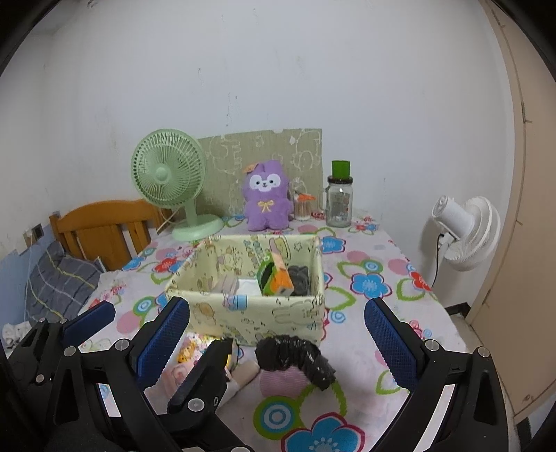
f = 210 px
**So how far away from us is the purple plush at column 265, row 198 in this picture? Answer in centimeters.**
~58.7cm

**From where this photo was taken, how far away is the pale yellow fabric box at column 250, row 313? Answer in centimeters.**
~22.7cm

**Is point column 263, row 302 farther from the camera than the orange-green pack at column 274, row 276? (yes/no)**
no

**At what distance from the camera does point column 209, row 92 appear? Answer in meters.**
~0.554m

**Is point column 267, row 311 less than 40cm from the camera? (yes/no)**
yes

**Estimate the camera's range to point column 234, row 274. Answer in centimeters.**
~38.6cm

